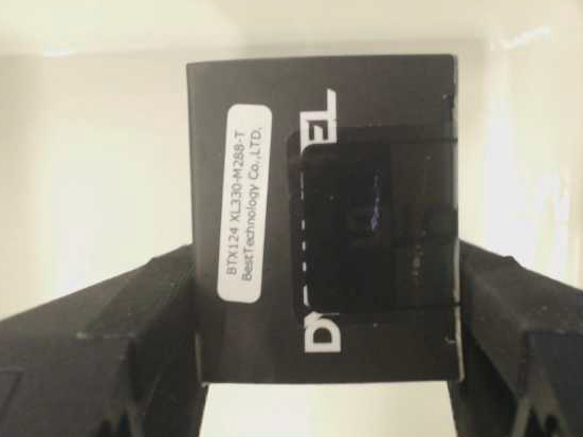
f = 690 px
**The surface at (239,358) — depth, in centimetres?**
12.5 centimetres

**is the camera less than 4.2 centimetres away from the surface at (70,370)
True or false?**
false

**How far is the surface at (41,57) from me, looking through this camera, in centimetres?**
22.7 centimetres

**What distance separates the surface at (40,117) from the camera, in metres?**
0.231 metres

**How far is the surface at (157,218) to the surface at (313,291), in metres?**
0.121 metres

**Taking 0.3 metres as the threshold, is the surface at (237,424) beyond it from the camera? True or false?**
false

